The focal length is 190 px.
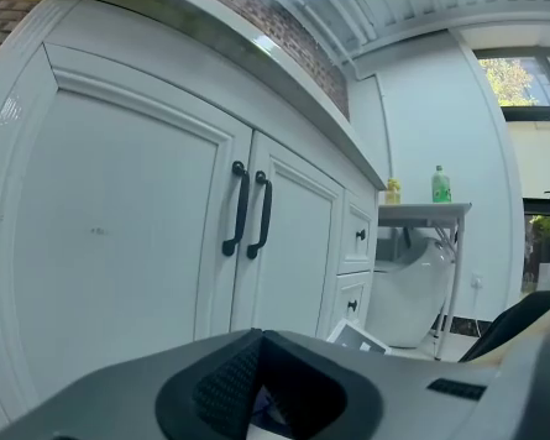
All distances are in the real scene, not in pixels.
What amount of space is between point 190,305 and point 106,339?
100mm

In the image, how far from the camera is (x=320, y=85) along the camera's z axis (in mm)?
1483

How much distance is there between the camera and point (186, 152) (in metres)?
0.20

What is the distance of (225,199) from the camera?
0.760 ft

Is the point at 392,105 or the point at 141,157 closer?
the point at 141,157

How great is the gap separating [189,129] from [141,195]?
97 millimetres

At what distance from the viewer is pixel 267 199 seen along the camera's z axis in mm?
252

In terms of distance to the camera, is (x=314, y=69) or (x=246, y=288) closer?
(x=246, y=288)

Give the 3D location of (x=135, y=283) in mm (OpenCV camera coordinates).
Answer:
(-139, 62, 151)

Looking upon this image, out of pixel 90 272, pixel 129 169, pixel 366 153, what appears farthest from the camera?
pixel 366 153

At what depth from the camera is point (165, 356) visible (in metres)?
0.06

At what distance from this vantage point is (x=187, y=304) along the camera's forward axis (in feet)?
0.62

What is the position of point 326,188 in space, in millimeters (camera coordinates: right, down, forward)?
(116, -71, 412)

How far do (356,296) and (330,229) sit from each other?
29.8 centimetres

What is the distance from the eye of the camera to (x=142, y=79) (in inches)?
5.96

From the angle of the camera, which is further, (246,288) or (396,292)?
(396,292)

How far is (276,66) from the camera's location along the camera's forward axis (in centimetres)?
25.1

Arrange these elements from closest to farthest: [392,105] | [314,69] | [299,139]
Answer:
[299,139] < [314,69] < [392,105]

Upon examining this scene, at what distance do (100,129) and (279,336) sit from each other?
232 millimetres

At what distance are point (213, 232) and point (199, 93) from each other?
0.586ft

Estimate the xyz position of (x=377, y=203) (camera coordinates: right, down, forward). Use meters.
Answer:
(0.418, -0.072, 0.721)

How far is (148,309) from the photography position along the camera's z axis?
0.517 feet

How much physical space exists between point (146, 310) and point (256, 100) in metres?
0.32
